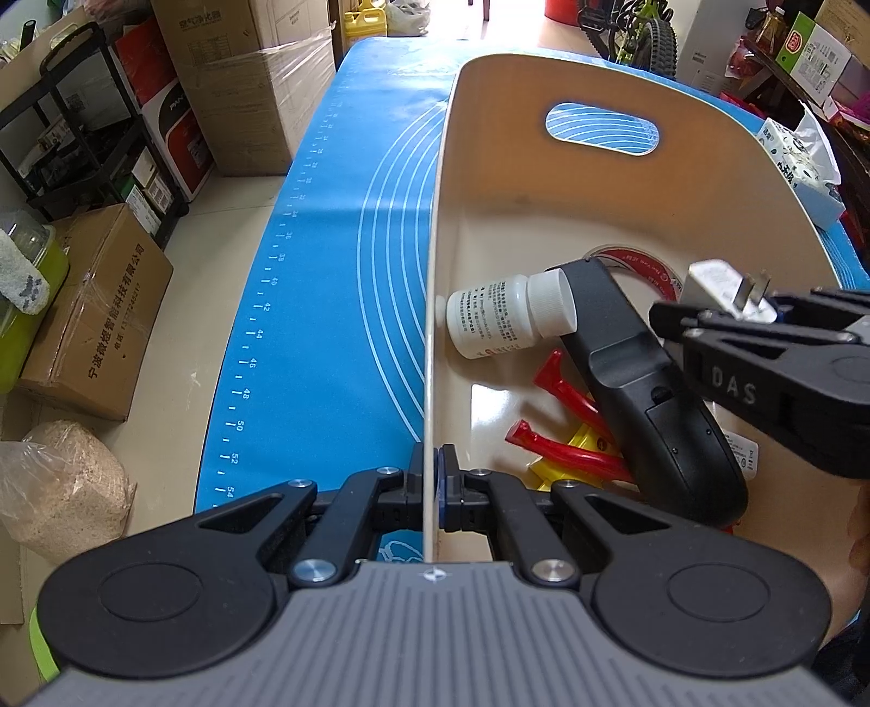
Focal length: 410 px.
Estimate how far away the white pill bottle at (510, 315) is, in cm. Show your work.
Real size ~ 3.5 cm
Edges: (501, 280), (520, 349)
Size in the image = sqrt((520 - 501)**2 + (349 - 280)**2) = 72 px
Distance from the camera = focal length * real size / size in the image = 410 * 3.5 / 72 = 19.9 cm
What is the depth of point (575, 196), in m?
0.27
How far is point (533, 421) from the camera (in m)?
0.21
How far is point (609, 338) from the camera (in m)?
0.19
